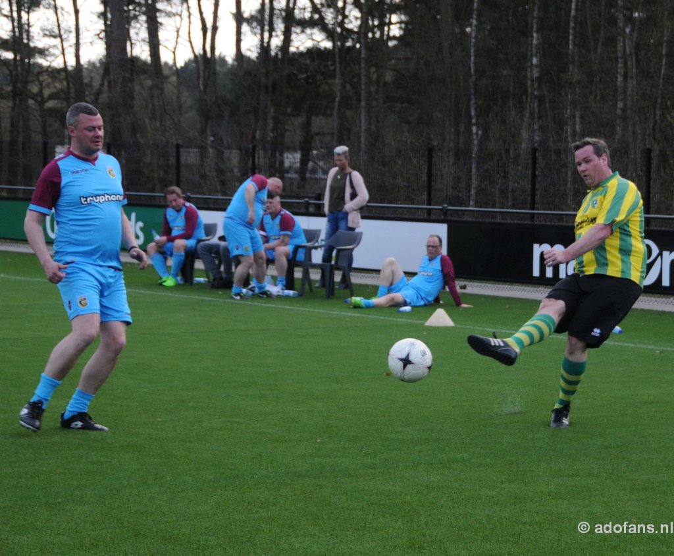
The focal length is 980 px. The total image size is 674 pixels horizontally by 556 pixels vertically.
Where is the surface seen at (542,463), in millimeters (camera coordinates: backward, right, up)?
(-5617, 1176, -1060)

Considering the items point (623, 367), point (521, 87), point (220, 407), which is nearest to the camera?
point (220, 407)

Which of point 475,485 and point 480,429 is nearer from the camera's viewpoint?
point 475,485

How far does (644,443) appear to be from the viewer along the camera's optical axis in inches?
241

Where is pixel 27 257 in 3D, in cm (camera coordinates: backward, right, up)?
(-2127, -671, 45)

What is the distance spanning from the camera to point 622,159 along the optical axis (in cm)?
1773

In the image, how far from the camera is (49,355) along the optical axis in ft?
30.5

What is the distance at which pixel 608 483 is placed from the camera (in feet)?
17.1

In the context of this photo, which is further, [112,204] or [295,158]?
[295,158]

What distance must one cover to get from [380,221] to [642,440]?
38.0 feet

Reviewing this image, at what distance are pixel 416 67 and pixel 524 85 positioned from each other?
3.81 metres

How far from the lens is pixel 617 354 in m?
9.84

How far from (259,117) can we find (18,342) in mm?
28571

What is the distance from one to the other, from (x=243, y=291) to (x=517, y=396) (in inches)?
306

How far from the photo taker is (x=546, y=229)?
15.2m

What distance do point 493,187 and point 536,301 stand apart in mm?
5151

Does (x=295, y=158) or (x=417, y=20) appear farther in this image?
(x=417, y=20)

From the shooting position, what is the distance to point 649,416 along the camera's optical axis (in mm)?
6957

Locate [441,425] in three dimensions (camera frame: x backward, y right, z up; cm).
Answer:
(-659, 70, -99)

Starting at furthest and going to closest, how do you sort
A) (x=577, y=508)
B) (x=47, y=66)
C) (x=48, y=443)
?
(x=47, y=66) > (x=48, y=443) > (x=577, y=508)

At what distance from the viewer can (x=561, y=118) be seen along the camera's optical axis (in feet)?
104

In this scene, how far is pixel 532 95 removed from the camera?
103 feet

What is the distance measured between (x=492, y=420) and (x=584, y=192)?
42.3ft
